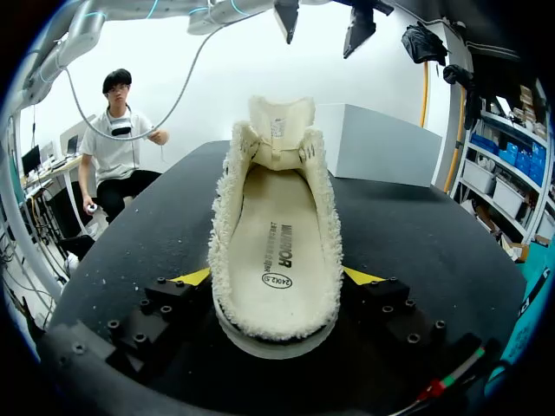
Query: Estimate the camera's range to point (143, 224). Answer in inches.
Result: 6.7 in
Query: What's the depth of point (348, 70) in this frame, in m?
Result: 1.041 m
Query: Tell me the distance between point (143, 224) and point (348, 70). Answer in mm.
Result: 1542 mm
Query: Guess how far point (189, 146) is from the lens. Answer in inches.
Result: 49.6 in
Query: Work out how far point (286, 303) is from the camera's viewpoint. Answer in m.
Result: 0.079 m
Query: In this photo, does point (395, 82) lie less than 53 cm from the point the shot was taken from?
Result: no
